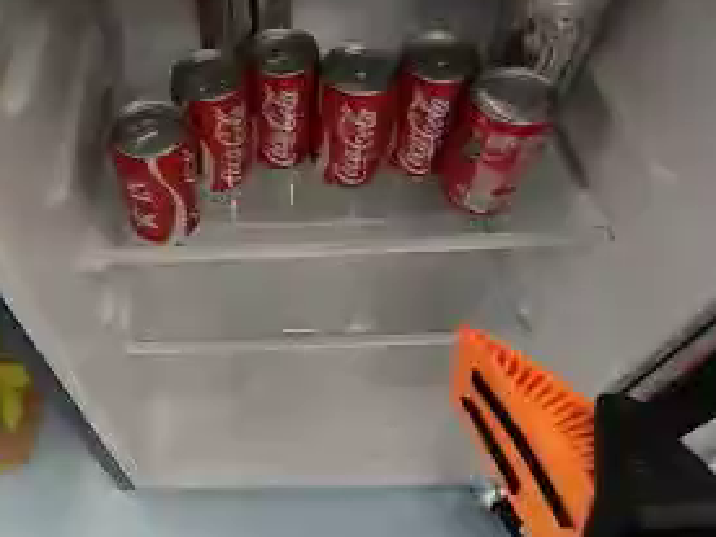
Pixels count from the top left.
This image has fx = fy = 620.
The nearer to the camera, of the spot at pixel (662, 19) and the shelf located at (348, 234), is the spot at pixel (662, 19).
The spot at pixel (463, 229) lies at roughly 0.519 metres from the camera.
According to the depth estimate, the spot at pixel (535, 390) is 0.163 metres from the camera.
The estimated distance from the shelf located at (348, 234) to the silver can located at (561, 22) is 0.208 metres.
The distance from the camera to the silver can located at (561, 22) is 0.443 metres.
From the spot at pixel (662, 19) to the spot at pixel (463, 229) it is 0.188 metres.
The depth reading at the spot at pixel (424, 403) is 0.824 metres.
